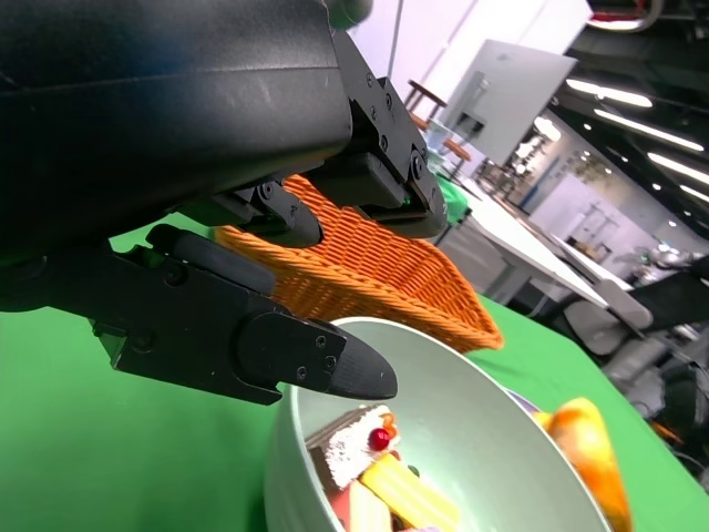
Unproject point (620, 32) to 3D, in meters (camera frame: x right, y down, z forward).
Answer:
(2.878, -2.615, 4.764)

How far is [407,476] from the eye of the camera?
261mm

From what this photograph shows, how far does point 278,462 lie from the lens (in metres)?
0.188

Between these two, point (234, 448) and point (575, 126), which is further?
point (575, 126)

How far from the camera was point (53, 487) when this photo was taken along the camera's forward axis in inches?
7.73

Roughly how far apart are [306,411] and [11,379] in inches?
6.11

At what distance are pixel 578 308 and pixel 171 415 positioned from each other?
1892mm

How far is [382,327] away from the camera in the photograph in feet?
0.950

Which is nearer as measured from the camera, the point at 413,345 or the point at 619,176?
the point at 413,345

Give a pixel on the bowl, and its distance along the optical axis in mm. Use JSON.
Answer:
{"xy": [487, 411], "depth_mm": 318}

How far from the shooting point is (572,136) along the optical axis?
5.405m

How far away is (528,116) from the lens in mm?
1265

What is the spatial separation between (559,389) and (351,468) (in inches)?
19.74

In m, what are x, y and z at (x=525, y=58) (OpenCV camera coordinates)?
(0.507, -0.650, 1.336)

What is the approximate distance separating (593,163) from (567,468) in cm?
603.5

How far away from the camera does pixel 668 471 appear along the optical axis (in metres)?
0.624

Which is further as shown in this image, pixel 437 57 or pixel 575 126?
pixel 575 126

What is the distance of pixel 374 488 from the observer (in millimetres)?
245
